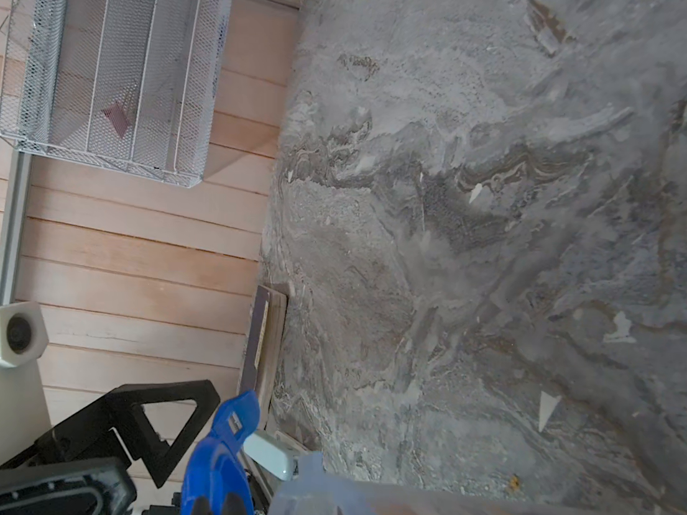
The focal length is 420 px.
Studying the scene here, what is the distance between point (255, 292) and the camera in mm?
714

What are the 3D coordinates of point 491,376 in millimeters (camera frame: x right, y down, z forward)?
(82, 67, 278)

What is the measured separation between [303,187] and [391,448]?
0.368 m

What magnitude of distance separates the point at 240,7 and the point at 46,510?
0.817 metres

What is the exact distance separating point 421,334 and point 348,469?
0.472 ft

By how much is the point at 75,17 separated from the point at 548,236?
2.269 feet

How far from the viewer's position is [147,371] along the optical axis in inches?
27.94

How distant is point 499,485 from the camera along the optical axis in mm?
258

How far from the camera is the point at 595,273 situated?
24.1 centimetres

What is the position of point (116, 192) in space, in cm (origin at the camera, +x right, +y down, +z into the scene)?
(-40.2, -11.1, 67.5)

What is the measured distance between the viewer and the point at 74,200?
642 millimetres

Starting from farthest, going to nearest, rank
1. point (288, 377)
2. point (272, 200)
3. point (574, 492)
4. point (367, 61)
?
1. point (272, 200)
2. point (288, 377)
3. point (367, 61)
4. point (574, 492)

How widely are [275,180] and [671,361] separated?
598mm

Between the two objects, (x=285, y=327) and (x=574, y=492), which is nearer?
(x=574, y=492)

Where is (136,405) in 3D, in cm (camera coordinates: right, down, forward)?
(-13.0, 8.8, 23.7)

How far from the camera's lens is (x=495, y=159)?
309 millimetres

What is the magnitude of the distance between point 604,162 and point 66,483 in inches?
11.06

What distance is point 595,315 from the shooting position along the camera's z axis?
237 millimetres

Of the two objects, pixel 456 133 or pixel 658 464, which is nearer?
pixel 658 464

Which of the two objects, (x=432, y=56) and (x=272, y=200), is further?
(x=272, y=200)

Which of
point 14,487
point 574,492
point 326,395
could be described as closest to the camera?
point 14,487

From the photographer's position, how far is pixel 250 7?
0.769 metres

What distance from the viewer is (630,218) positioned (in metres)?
0.234
